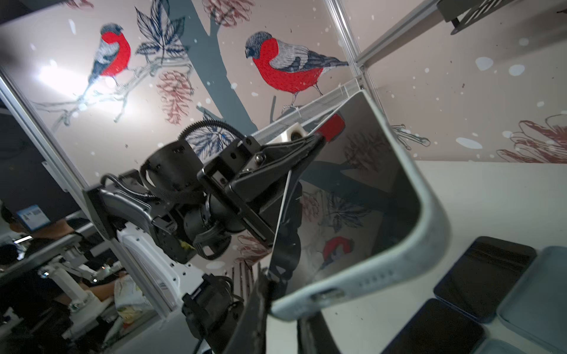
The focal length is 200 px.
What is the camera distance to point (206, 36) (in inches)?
26.44

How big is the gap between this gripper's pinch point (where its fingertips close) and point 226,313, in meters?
0.415

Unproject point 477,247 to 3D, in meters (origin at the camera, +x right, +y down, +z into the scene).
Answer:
(0.340, 0.120, 0.347)

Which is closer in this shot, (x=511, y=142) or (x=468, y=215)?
(x=468, y=215)

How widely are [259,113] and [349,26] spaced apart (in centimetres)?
45.5

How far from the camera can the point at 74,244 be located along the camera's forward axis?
27.90 inches

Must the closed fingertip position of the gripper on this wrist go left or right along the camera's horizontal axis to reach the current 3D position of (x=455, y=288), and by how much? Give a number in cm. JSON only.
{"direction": "right", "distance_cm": 26.9}

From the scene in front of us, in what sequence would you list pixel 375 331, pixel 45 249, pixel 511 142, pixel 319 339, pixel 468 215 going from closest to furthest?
pixel 319 339
pixel 375 331
pixel 468 215
pixel 511 142
pixel 45 249

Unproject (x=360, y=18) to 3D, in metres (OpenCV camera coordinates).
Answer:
(0.270, -0.505, 0.689)

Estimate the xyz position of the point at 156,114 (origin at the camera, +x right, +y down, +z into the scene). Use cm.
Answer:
(-41.1, -18.3, 65.2)

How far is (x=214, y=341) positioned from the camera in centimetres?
39.2

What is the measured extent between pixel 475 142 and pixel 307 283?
0.736m

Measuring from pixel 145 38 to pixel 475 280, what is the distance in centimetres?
97.2

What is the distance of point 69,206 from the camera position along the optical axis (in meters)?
0.702

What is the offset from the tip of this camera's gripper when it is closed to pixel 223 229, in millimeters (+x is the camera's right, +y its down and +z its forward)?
(-62, 5, 118)

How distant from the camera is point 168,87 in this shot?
0.655 m

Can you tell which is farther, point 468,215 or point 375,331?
point 468,215

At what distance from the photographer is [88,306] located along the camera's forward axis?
0.959m

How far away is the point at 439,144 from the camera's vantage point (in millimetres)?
658

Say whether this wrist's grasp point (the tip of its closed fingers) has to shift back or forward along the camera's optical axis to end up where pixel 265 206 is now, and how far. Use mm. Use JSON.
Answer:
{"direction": "forward", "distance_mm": 81}

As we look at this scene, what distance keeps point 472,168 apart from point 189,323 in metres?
0.762

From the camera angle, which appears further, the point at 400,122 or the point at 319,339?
the point at 400,122

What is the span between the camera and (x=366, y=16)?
2.193 ft

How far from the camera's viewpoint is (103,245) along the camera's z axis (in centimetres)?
73.5

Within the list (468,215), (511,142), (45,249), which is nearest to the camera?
(468,215)

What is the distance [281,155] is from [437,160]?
28.80 inches

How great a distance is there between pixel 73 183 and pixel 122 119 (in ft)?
0.734
